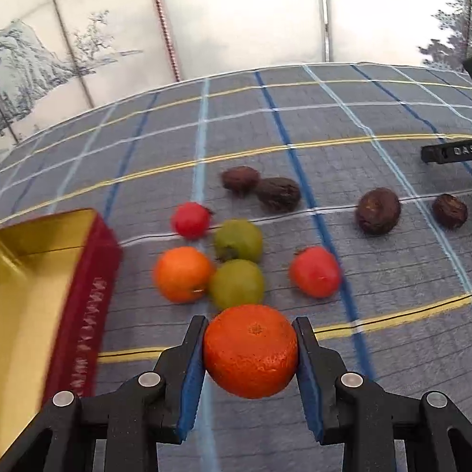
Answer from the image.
width of the red fruit near (314, 270) in scene ... 0.04 m
depth reading for the large orange fruit near (248, 343) ... 0.09 m
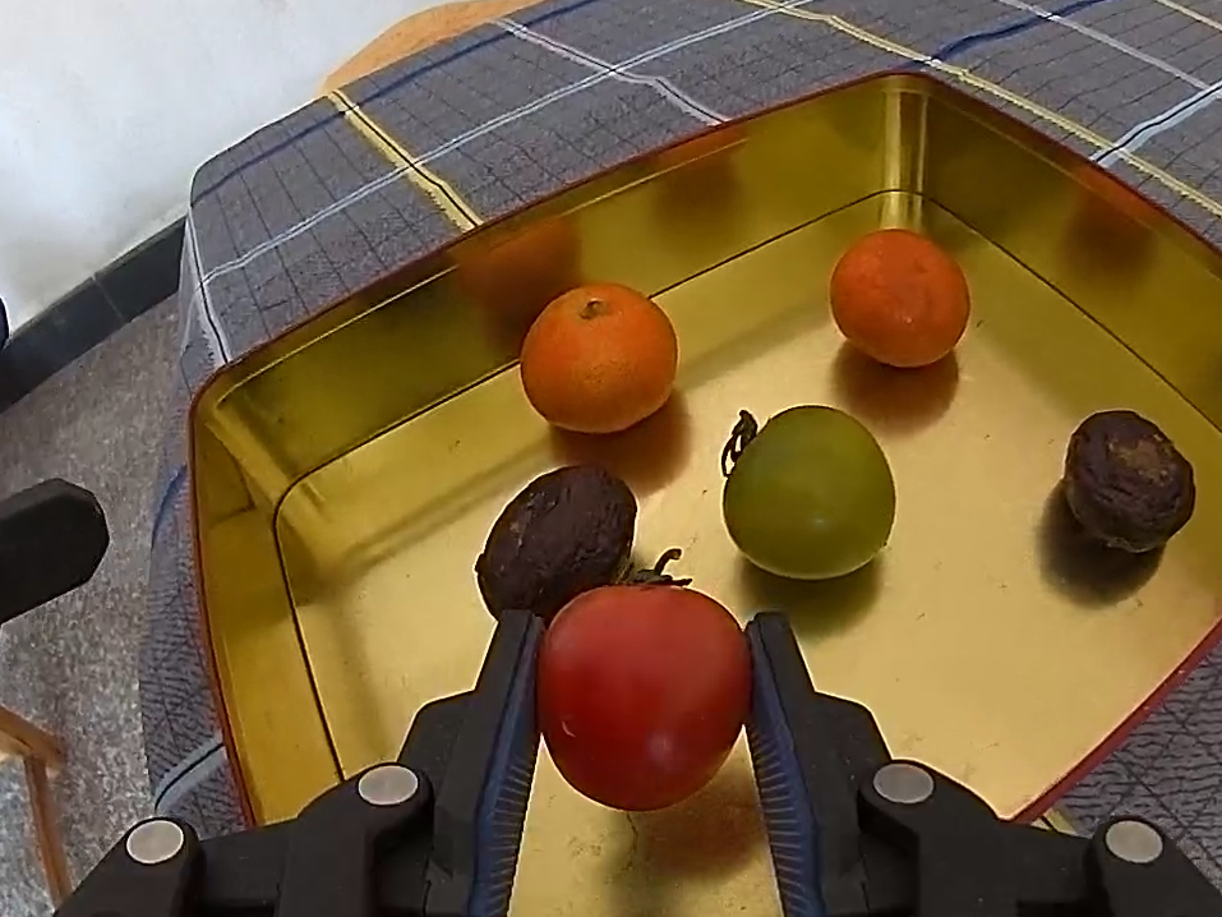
width of the green tomato near (811, 480) in scene ... 0.04 m
depth reading for the green tomato near (811, 480) ... 0.15 m
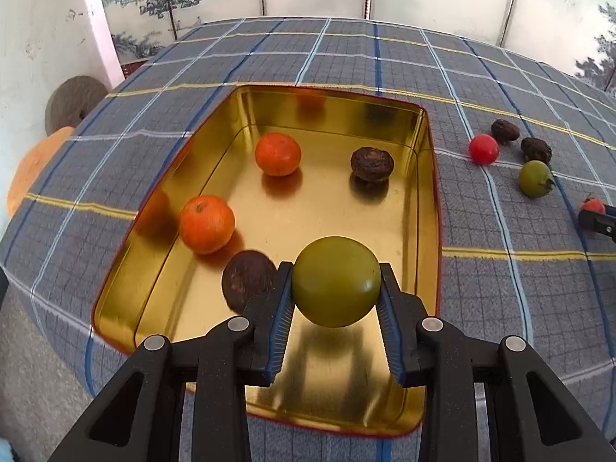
width of the yellow-green fruit near (336, 280) in scene ... 0.03 m
depth reading for the yellow-green fruit near (336, 280) ... 0.10 m
